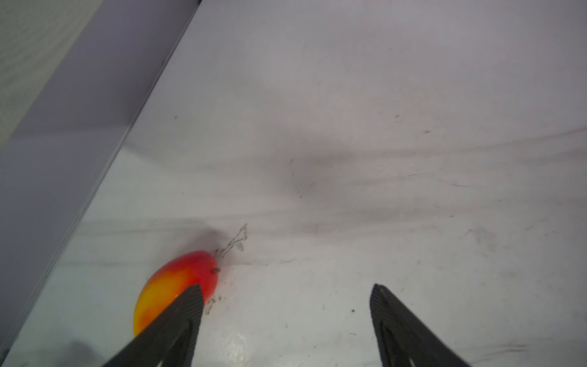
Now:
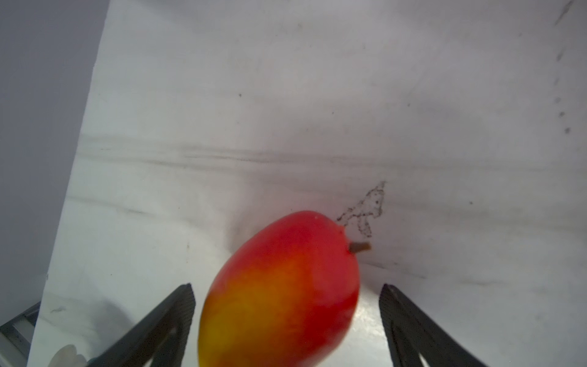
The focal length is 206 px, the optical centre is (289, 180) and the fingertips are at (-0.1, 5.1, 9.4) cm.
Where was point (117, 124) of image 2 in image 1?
[110, 213]
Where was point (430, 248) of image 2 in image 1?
[267, 250]
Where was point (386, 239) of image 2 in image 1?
[249, 249]
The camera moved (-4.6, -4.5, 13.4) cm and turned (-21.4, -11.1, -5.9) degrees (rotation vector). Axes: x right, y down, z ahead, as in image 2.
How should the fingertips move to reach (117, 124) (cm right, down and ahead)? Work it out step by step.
Same point in image 1: (110, 213)
Lens distortion: small
Without the rotation = (110, 213) rotated by (21.4, 11.1, 5.9) degrees = (169, 121)
Shift in x = 169 - 117 = 52 px
Pixels from centre = 169 - 289 = -120 px
Depth = (focal length * move right - pixels from centre * move ahead) / shift = (206 * (-4.6) - (-120) * 13.4) / 52 = (-947.6 - (-1608)) / 52 = 660.4 / 52 = 12.7 cm
Right of the camera ≈ -10.6 cm
Down from the camera ≈ -3.3 cm
From the fingertips = (right, down, depth) - fingertips = (-10.6, -3.3, 12.7) - (-0.1, 5.1, 9.4) = (-10.5, -8.4, 3.3) cm
Would closing now pinch that exact spot? no
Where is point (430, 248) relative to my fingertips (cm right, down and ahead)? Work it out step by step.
Same point in image 1: (267, 250)
Lens distortion: small
Without the rotation = (267, 250) rotated by (21.4, 11.1, 5.9) degrees = (305, 170)
Shift in x = 305 - 430 = -125 px
Pixels from centre = 305 - 289 = 16 px
Depth = (focal length * move right - pixels from centre * move ahead) / shift = (206 * (-4.6) - 16 * 13.4) / (-125) = (-947.6 - 214.4) / (-125) = -1162 / (-125) = 9.3 cm
Right of the camera ≈ 6.3 cm
Down from the camera ≈ 2.9 cm
From the fingertips = (right, down, depth) - fingertips = (6.3, 2.9, 9.3) - (-0.1, 5.1, 9.4) = (6.4, -2.2, -0.1) cm
Would closing now pinch that exact spot? no
